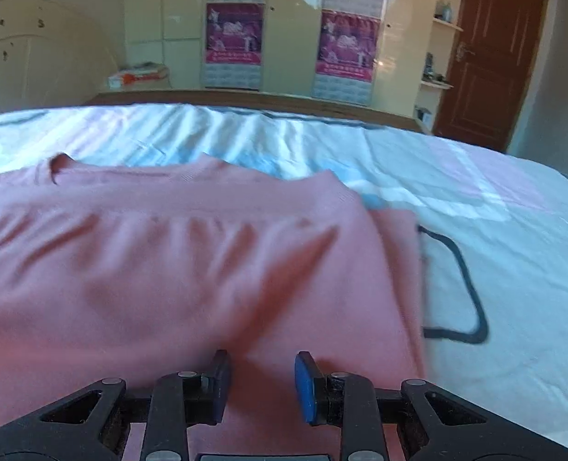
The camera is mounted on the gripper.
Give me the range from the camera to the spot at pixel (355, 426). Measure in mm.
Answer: 65 millimeters
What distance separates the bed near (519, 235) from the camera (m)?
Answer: 0.280 meters
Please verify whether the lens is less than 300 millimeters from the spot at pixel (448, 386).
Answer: yep
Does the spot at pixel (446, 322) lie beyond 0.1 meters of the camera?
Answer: yep
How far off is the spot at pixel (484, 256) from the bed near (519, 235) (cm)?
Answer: 7.4 centimeters
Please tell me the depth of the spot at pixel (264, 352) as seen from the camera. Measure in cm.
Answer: 13.9 centimeters
